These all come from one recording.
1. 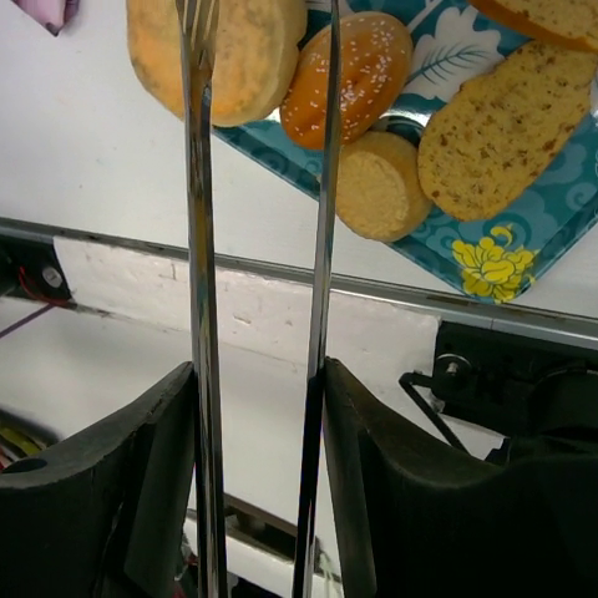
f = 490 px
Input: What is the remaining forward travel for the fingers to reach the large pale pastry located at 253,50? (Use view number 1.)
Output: 175 millimetres along the approach axis.
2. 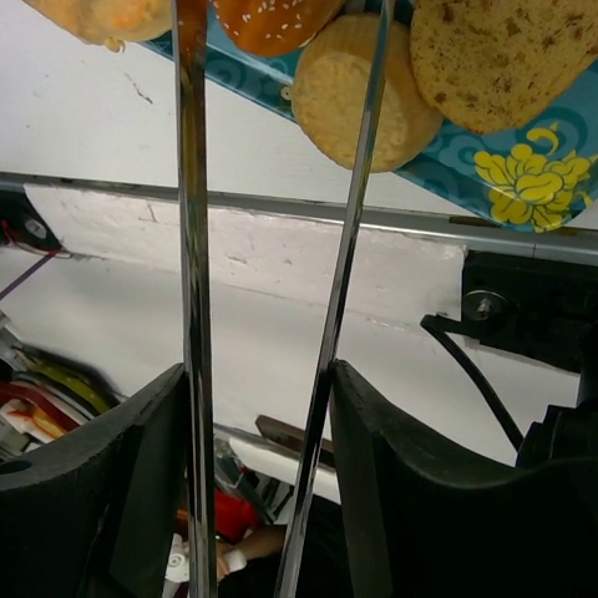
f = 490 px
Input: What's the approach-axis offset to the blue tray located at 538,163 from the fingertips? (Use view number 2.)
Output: 107 millimetres ahead.
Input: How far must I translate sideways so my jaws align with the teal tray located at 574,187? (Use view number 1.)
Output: Around 167 millimetres to the right.
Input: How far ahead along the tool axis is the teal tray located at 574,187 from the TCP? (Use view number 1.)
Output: 136 millimetres.
